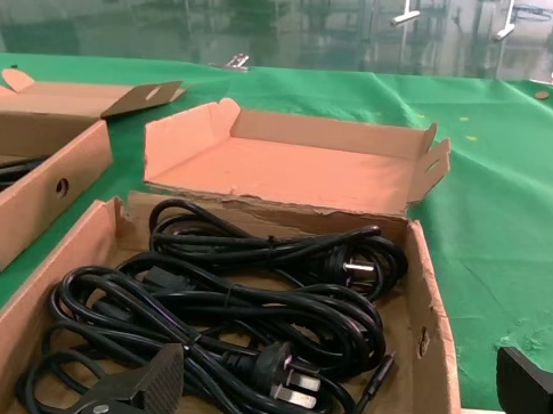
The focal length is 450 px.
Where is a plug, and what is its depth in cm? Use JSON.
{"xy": [267, 371], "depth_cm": 23.3}
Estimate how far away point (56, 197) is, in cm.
39.6
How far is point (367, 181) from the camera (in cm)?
43.8
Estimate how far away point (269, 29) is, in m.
3.430
